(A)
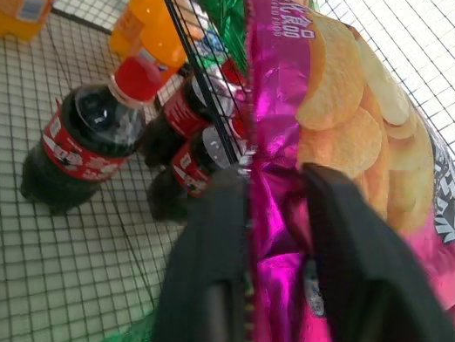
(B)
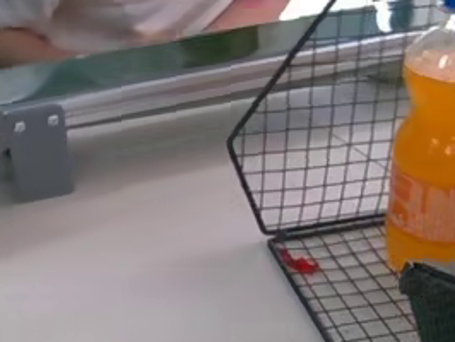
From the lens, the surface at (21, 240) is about 17.2in away.
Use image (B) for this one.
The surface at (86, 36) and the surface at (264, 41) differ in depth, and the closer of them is the surface at (264, 41).
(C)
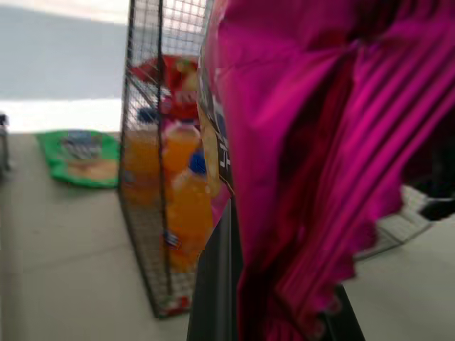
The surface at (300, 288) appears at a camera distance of 2.4in.
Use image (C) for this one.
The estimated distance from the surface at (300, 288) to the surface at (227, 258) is 0.7in.
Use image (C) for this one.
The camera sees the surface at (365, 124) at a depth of 2.1in.
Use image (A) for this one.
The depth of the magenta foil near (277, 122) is 4.3in.
